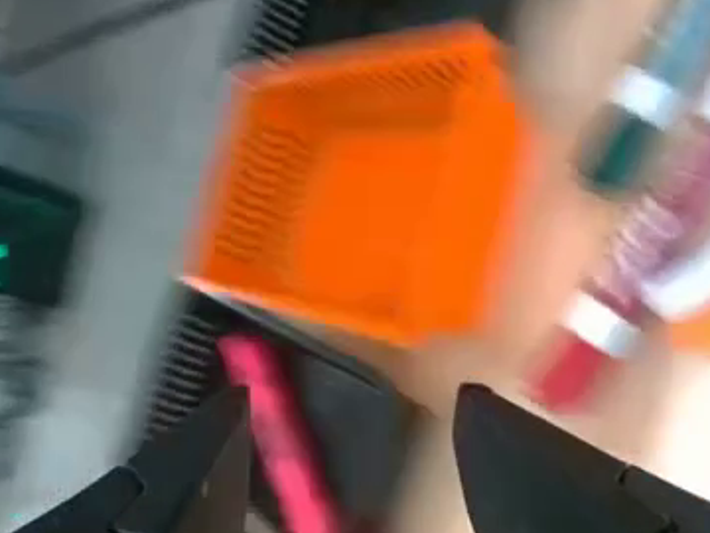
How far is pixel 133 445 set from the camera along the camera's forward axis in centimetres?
32.2

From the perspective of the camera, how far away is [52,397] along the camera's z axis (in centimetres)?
249.0

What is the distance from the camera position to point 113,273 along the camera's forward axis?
238.0 cm

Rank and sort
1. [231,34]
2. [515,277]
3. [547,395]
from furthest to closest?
1. [231,34]
2. [515,277]
3. [547,395]

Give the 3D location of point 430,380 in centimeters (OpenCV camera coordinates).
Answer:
(3.2, 4.9, 27.4)

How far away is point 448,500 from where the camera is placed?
9.94 inches

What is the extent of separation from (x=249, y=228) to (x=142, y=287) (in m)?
1.99

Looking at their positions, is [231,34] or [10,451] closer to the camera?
[231,34]

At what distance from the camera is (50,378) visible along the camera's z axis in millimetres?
2549

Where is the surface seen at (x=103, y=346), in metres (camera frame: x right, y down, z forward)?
(-0.935, 0.296, 2.287)

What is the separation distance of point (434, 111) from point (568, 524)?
0.820ft

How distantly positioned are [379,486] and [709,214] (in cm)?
16.2

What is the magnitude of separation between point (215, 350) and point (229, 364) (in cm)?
1.2

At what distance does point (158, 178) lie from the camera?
2.31m

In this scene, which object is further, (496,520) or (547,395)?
(547,395)

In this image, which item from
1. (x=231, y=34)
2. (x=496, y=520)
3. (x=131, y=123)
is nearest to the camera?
(x=496, y=520)

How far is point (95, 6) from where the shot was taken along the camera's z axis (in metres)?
3.17

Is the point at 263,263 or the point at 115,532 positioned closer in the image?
the point at 115,532

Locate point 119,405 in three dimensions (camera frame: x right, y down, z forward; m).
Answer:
(-0.811, 0.477, 2.108)

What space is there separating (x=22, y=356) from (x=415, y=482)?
2.96 meters

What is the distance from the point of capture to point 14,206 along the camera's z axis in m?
2.46

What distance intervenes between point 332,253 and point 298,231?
30 mm

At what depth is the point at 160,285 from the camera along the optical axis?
2111 millimetres
